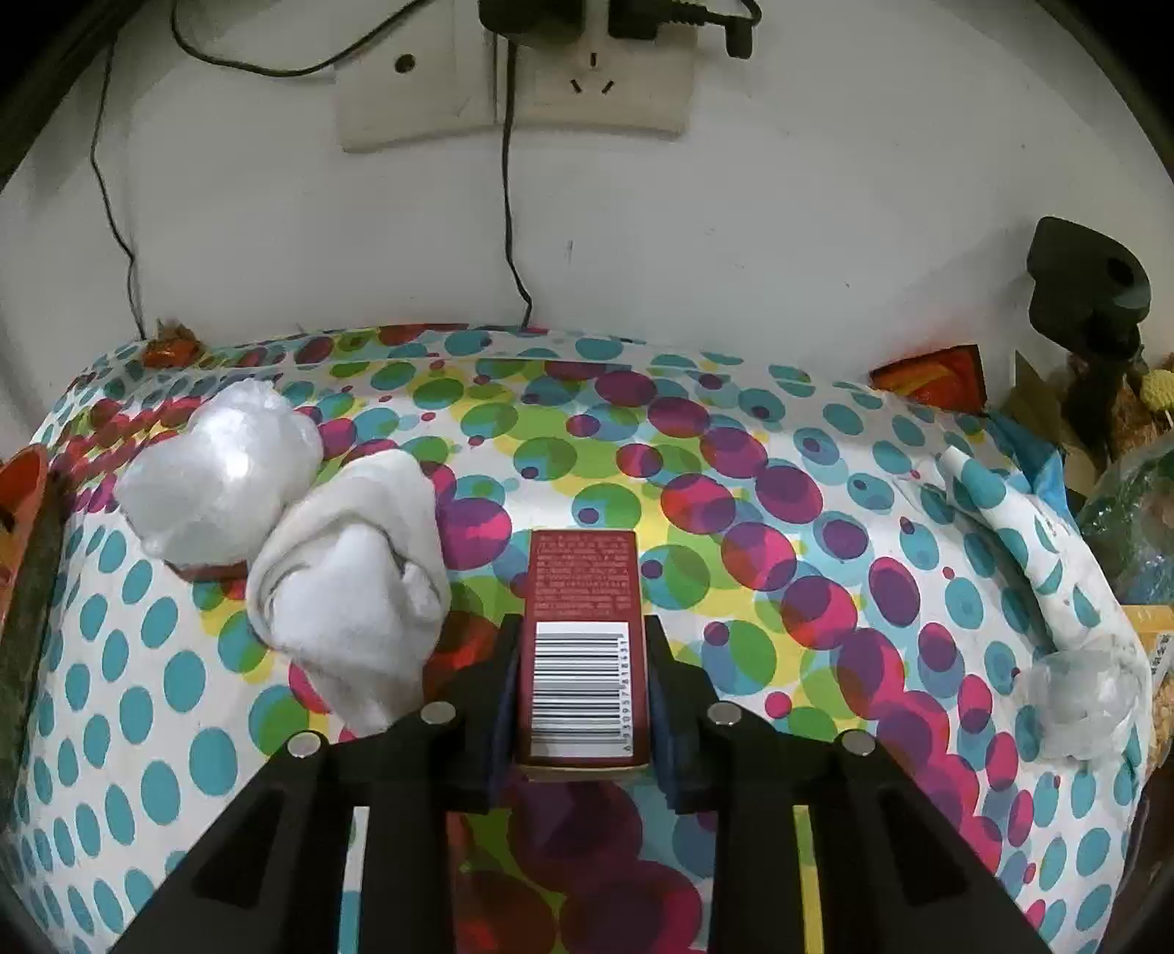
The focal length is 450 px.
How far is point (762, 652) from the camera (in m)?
0.126
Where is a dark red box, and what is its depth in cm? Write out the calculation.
Location: (580, 588)
Opposite edges: (519, 653), (645, 655)
Span in pixels = sqrt((645 - 519)**2 + (655 - 653)**2) = 126 px
Real span ~ 2.8 cm
Distance from the camera = focal length * real span / span in pixels = 450 * 2.8 / 126 = 10.0 cm
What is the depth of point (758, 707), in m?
0.115
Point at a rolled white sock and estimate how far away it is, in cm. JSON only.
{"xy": [353, 588], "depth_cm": 8.8}
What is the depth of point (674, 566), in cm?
14.6
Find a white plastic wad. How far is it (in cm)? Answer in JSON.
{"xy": [221, 478], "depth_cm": 8.8}
